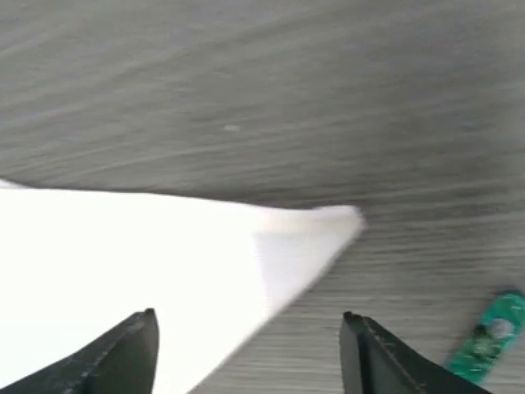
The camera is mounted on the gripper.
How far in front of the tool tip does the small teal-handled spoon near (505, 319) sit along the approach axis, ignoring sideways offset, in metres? Roughly 0.013 m ahead of the tips.
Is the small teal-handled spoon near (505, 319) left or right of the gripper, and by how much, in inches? Roughly 3.2 in to the right for the small teal-handled spoon near (505, 319).
